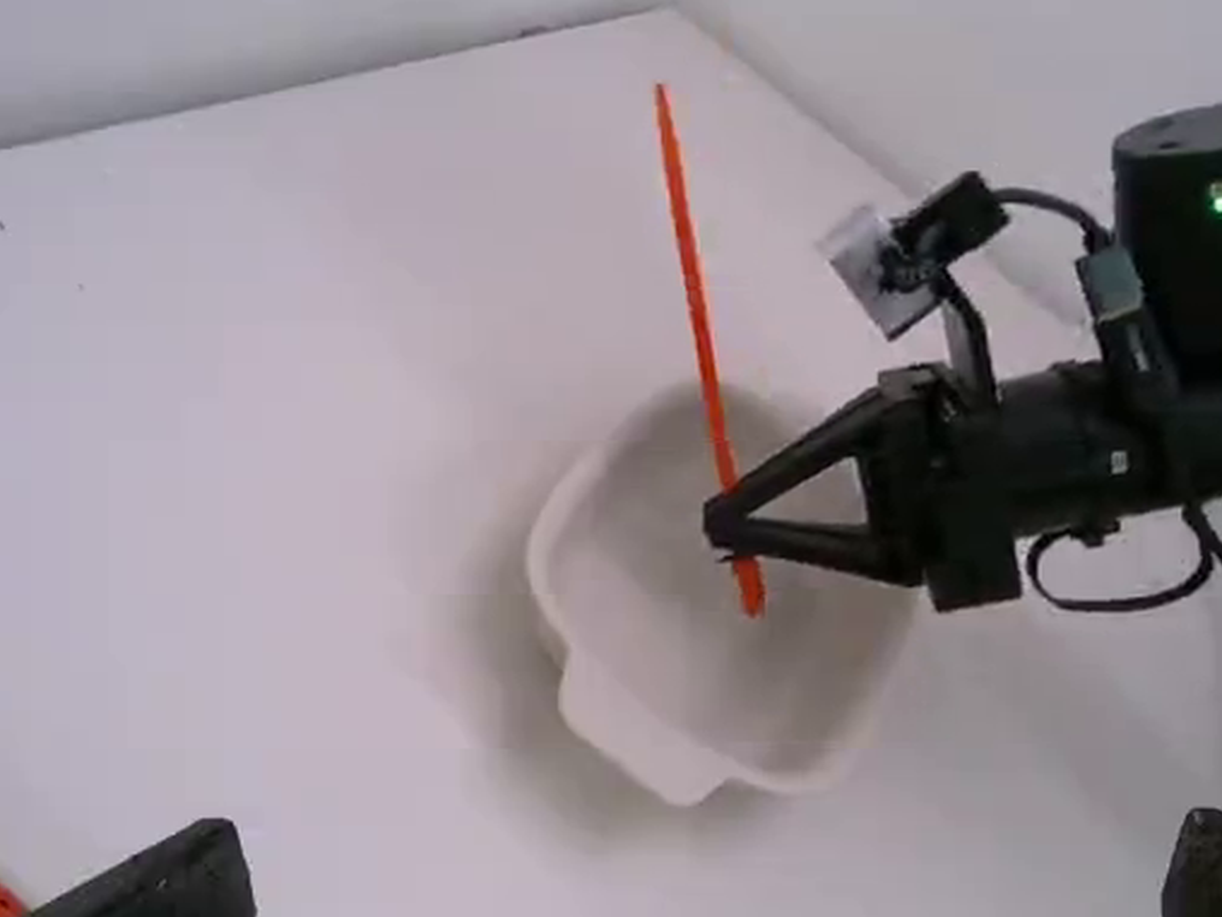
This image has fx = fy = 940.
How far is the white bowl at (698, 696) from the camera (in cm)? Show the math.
Real size: about 14.1 cm
Edges: (559, 487), (845, 760)
Apparent size = sqrt((845 - 559)^2 + (760 - 487)^2) = 395 px
Depth = focal length * real size / apparent size = 940 * 14.1 / 395 = 33.6 cm
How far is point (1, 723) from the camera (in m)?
0.241
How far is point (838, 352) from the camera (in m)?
0.608
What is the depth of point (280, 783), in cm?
26.8
